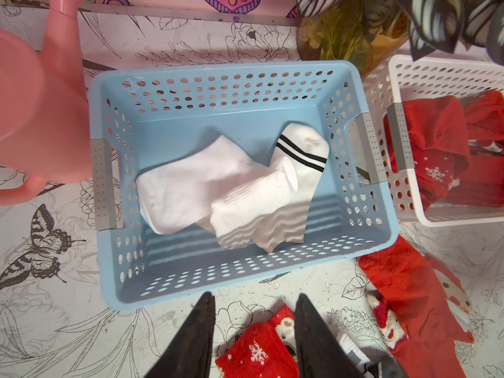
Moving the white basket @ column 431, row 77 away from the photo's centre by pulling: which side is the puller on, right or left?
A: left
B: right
B: right

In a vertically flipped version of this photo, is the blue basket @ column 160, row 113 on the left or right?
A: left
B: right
A: left

